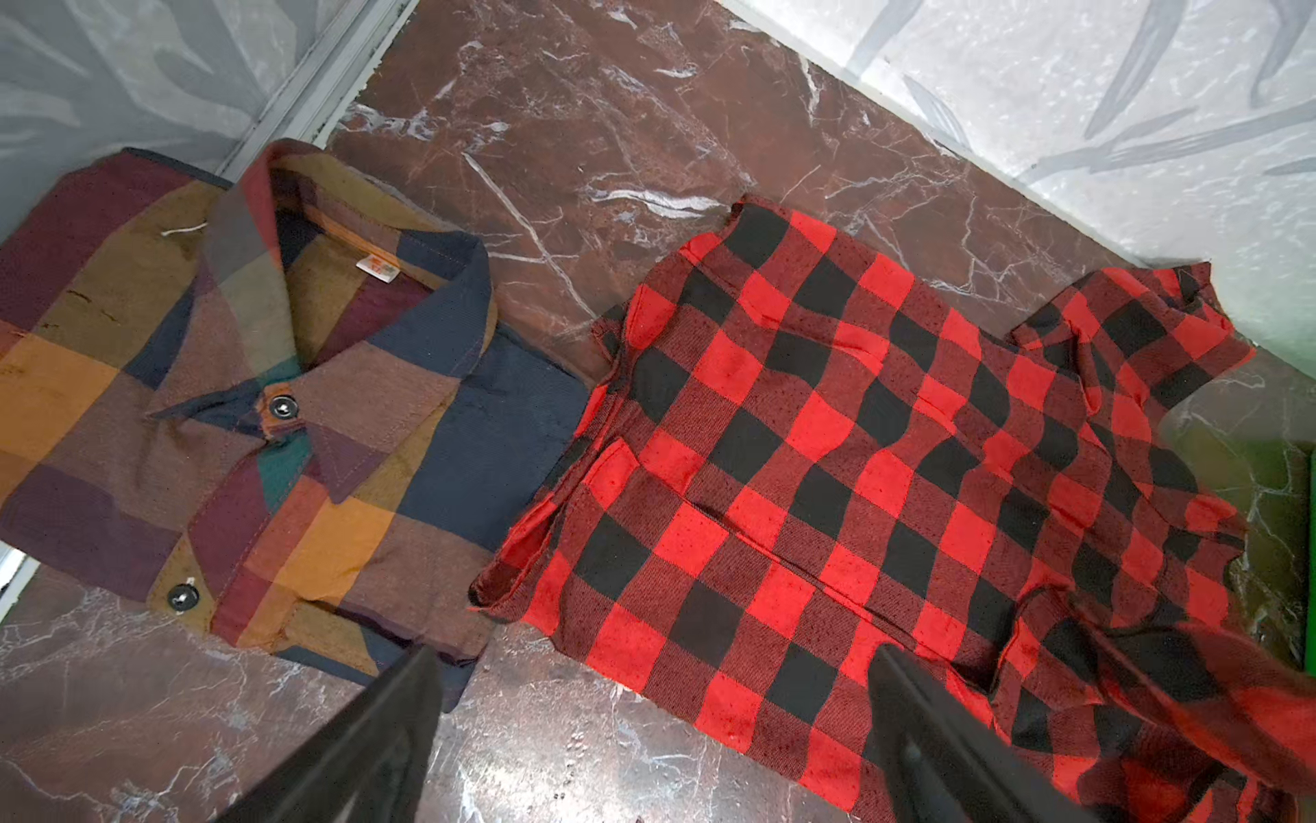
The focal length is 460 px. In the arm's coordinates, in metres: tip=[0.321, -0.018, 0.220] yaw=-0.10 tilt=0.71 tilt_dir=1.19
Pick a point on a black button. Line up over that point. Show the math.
Black button: at (185, 595)
Going straight down, the gripper lands at: (576, 570)
Gap right in the picture ≈ -0.193 m
Gap up in the picture ≈ -0.003 m
Picture right, in the arm's axes = (cos(yaw), sin(yaw)) = (cos(-0.10), sin(-0.10)) = (0.995, -0.100)
Picture up, in the arm's axes = (-sin(yaw), cos(yaw)) = (0.100, 0.995)
Move = gap right · picture right + gap up · picture up = -0.193 · (0.995, -0.100) + (-0.003) · (0.100, 0.995) = (-0.192, 0.016) m
New position = tip + move = (0.321, -0.018) + (-0.192, 0.016) = (0.129, -0.002) m
Distance to move = √((-0.192)² + 0.016²) = 0.193 m
Lined up before moving (within 0.02 m)? 0.193 ≥ 0.02, so no
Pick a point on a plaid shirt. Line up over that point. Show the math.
Plaid shirt: at (285, 433)
Going straight down, the gripper lands at: (576, 570)
Gap right in the picture ≈ -0.156 m
Gap up in the picture ≈ 0.073 m
Picture right, in the arm's axes = (cos(yaw), sin(yaw)) = (cos(-0.10), sin(-0.10)) = (0.995, -0.100)
Picture up, in the arm's axes = (-sin(yaw), cos(yaw)) = (0.100, 0.995)
Move = gap right · picture right + gap up · picture up = -0.156 · (0.995, -0.100) + 0.073 · (0.100, 0.995) = (-0.148, 0.088) m
New position = tip + move = (0.321, -0.018) + (-0.148, 0.088) = (0.173, 0.070) m
Distance to move = √((-0.148)² + 0.088²) = 0.172 m
Lined up before moving (within 0.02 m)? 0.172 ≥ 0.02, so no
